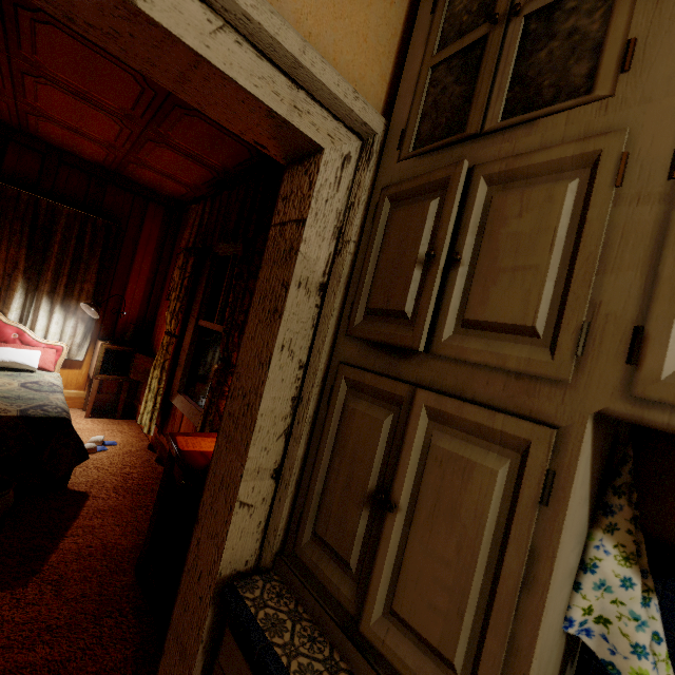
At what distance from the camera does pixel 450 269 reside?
2.70ft

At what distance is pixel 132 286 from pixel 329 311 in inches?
169

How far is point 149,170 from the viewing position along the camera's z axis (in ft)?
12.3

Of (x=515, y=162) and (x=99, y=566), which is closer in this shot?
(x=515, y=162)

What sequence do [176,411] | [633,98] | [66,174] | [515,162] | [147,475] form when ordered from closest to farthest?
[633,98] < [515,162] < [147,475] < [176,411] < [66,174]

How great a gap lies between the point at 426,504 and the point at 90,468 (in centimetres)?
328

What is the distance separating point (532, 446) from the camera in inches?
24.5

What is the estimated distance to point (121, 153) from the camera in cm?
346

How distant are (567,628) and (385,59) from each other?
1605mm

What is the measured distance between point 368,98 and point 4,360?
13.6 ft

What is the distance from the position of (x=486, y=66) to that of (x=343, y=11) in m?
0.48

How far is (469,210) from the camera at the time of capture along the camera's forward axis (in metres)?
0.82

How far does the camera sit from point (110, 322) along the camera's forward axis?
4305mm

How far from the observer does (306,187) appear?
41.8 inches

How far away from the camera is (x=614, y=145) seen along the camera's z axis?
62cm

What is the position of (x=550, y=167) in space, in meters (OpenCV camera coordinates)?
(0.44, -0.36, 0.71)

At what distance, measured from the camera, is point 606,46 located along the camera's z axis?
668 mm

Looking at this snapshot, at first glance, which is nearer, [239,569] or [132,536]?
[239,569]

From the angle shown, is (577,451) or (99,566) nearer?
(577,451)

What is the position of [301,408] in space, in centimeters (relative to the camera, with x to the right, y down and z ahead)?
(-12, 23, 109)

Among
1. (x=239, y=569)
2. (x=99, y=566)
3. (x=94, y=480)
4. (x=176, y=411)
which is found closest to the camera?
(x=239, y=569)

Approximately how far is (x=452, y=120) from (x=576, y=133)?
13.3 inches

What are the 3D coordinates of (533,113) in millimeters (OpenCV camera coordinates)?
(434, -497, 749)
